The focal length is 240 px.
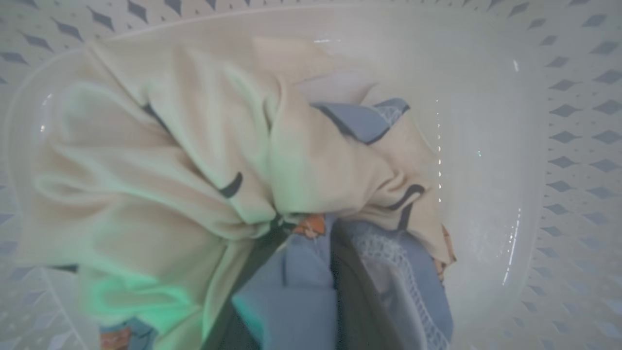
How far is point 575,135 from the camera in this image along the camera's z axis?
0.419ft

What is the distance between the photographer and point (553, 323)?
15.7cm

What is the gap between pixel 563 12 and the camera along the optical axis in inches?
4.28

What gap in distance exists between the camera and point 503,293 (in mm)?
164

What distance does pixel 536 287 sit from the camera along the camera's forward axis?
0.160m

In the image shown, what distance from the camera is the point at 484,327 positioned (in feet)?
0.546

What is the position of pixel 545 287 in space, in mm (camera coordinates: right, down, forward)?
(160, 68, 158)

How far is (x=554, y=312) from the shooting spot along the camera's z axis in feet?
0.513

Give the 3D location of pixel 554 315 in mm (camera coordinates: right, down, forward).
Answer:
(167, 88, 157)

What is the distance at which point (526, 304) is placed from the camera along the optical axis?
0.163 m

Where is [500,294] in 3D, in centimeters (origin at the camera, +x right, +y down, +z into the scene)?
(13.2, 7.5, 16.4)

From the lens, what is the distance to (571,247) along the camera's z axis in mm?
148
